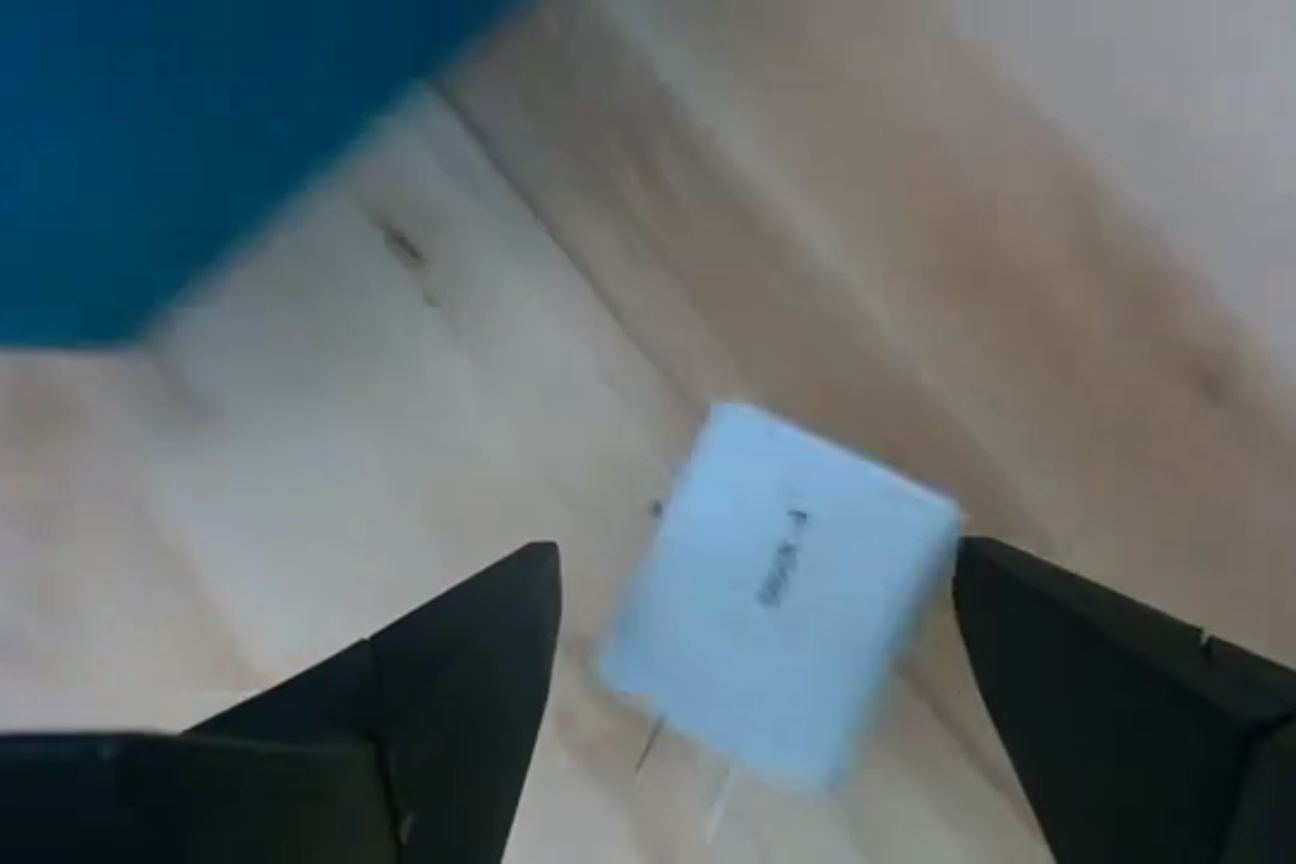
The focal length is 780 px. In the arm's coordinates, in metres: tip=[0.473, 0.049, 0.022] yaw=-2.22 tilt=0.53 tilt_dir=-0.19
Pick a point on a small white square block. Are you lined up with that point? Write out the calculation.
Small white square block: pixel (778, 589)
Going straight down, the gripper lands at: (768, 574)
Error right in the picture ≈ 0.004 m
Error up in the picture ≈ -0.001 m
Picture right, in the arm's axes = (cos(yaw), sin(yaw)) = (cos(-2.22), sin(-2.22)) = (-0.605, -0.797)
Picture up, in the arm's axes = (-sin(yaw), cos(yaw)) = (0.797, -0.605)
Move = error right · picture right + error up · picture up = 0.004 · (-0.605, -0.797) + (-0.001) · (0.797, -0.605) = (-0.003, -0.003) m
Target = tip + move = (0.473, 0.049) + (-0.003, -0.003) = (0.470, 0.046) m
Distance to move = √((-0.003)² + (-0.003)²) = 0.004 m
Lined up (within 0.02 m)? 0.004 < 0.02, so yes
